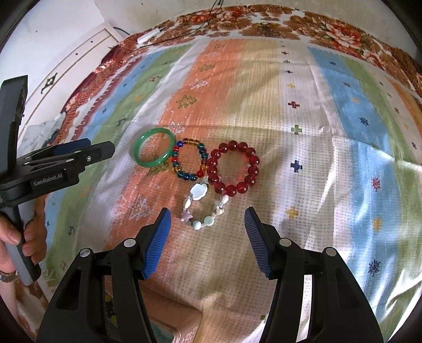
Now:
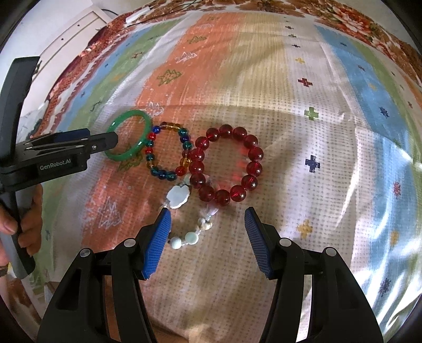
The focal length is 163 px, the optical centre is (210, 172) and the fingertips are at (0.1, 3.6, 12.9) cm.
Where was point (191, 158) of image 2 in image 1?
[208, 164]
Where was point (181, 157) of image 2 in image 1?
[200, 164]
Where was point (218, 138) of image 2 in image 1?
[227, 150]
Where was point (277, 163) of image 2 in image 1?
[269, 166]
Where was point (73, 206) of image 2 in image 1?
[103, 204]
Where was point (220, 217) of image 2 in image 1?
[230, 205]
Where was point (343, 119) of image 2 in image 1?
[322, 131]
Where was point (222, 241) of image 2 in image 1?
[232, 222]
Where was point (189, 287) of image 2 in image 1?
[206, 260]
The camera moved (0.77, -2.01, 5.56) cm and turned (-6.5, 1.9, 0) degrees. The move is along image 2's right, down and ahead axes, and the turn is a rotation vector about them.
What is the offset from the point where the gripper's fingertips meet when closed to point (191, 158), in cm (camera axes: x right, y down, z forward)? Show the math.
Same point in image 1: (208, 164)
Lens distortion: too large to triangulate
Estimated depth ≈ 14.9 cm
Right of the camera = (x - centre x) * depth / focal length = (191 - 210) * 14.9 / 163 = -1.7 cm
Down from the camera = (y - centre y) * depth / focal length = (158 - 172) * 14.9 / 163 = -1.3 cm
From the fingertips = (right, down, depth) - fingertips = (-1.7, -1.3, 14.9) - (0.1, 3.6, 12.9) = (-1.8, -4.9, 2.0) cm
Between the fingers? no
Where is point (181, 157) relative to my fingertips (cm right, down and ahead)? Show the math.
Same point in image 1: (200, 164)
Lens distortion: small
Without the rotation = (200, 164) rotated by (6.5, -1.9, 0) degrees = (194, 145)
Parallax in x = 194 - 181 = 13 px
Pixels from centre = 194 - 210 = -16 px
Depth = (focal length * move right - pixels from centre * move ahead) / parallax = (163 * 0.77 - (-16) * 5.56) / 13 = (125.51 - (-88.96)) / 13 = 214.47 / 13 = 16.5 cm
Right of the camera = (x - centre x) * depth / focal length = (181 - 210) * 16.5 / 163 = -2.9 cm
Down from the camera = (y - centre y) * depth / focal length = (157 - 172) * 16.5 / 163 = -1.5 cm
From the fingertips = (right, down, depth) - fingertips = (-2.9, -1.5, 16.5) - (0.1, 3.6, 12.9) = (-3.0, -5.1, 3.6) cm
Between the fingers? no
